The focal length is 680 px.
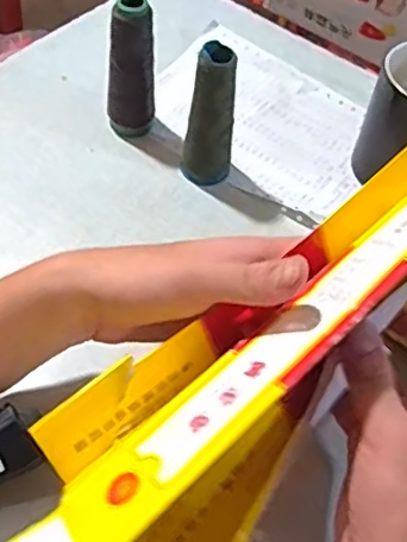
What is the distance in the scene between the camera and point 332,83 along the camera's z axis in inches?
24.45

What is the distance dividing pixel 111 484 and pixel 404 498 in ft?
0.41

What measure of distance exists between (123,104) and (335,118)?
0.18 metres

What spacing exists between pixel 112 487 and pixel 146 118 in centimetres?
32.7

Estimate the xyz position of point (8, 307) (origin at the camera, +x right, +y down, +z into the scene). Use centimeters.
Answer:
(-9.6, 1.8, 32.9)

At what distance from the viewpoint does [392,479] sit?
30.0cm

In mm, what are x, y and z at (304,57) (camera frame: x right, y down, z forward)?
(95, -202, 635)

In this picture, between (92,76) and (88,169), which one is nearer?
(88,169)

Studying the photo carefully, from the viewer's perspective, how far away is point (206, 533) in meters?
0.32

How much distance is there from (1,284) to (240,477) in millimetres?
148

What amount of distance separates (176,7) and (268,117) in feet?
0.65

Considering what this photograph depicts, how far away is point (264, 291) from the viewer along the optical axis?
302mm

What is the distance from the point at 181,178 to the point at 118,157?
54 mm

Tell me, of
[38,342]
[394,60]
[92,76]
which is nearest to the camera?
[38,342]

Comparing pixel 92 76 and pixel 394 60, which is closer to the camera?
pixel 394 60

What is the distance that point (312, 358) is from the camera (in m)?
0.29

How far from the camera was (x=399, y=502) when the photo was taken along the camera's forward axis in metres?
0.30

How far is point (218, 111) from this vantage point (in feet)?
1.54

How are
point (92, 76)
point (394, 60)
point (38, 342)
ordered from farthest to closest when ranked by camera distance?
point (92, 76), point (394, 60), point (38, 342)

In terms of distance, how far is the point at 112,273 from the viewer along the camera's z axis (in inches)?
12.86

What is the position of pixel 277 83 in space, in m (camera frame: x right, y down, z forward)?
(0.066, -0.167, 0.597)

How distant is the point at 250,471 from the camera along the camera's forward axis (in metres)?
0.33
